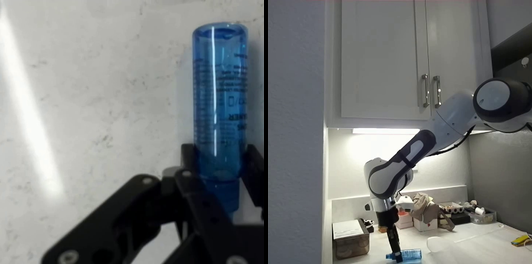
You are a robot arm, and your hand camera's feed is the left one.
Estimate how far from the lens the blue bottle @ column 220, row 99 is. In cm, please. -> ~14.1 centimetres
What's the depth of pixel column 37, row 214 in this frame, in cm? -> ~18.4 centimetres
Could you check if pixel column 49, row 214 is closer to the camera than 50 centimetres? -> yes
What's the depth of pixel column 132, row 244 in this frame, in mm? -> ~104 millimetres
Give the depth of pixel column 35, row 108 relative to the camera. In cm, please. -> ~17.8 centimetres
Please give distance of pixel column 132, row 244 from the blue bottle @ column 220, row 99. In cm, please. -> ~8.5 centimetres
